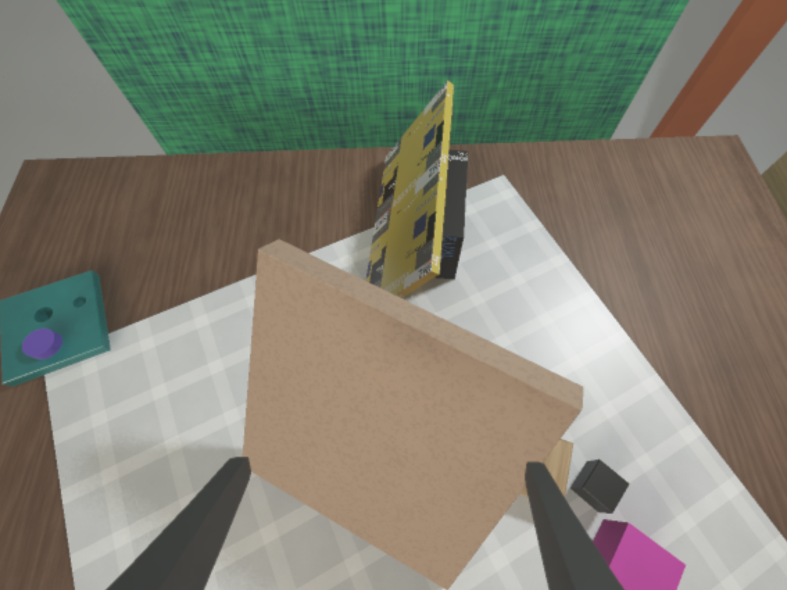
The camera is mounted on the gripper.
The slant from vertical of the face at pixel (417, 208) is 31 deg.
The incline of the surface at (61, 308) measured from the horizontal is 0 deg.
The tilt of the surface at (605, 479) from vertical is 90 deg.
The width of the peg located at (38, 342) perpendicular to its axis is 2 centimeters.
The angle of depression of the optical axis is 64 deg.
